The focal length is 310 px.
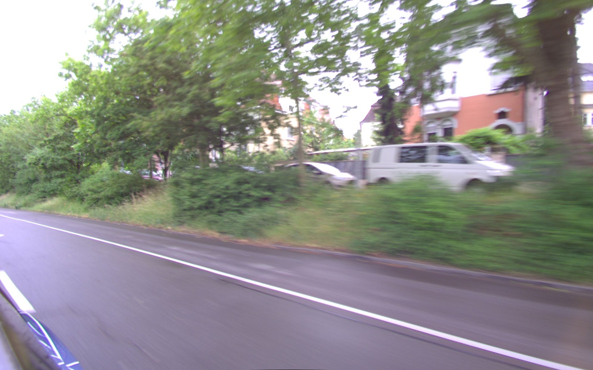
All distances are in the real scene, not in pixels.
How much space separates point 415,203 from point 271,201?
5645 millimetres

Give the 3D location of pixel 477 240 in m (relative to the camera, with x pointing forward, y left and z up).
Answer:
(6.19, -3.74, -1.11)

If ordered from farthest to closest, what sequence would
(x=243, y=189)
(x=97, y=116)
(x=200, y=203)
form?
1. (x=97, y=116)
2. (x=200, y=203)
3. (x=243, y=189)

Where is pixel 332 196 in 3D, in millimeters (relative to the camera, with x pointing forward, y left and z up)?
(10519, -1384, -417)

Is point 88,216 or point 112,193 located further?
point 88,216

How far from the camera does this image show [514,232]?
6.36 meters

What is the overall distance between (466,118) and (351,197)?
16714 millimetres

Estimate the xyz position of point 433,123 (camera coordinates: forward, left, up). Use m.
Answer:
(23.36, -10.75, 4.46)

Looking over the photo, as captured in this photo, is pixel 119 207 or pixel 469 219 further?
pixel 119 207

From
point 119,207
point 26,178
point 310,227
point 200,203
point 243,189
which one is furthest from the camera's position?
point 26,178

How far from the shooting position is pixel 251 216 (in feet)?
34.4

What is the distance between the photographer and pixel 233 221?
10.9 meters

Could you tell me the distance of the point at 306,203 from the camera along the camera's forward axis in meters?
10.9

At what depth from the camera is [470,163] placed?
930 centimetres

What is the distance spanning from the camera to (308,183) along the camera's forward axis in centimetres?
1184

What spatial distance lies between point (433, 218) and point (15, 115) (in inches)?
2971

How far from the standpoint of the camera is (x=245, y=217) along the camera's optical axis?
11.0 meters

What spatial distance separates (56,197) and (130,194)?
68.4ft

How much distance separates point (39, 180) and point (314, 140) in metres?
32.2

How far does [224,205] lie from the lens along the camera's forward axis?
11725mm

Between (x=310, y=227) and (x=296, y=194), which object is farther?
(x=296, y=194)

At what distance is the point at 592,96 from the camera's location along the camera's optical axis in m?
39.9

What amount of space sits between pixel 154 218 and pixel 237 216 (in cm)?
577
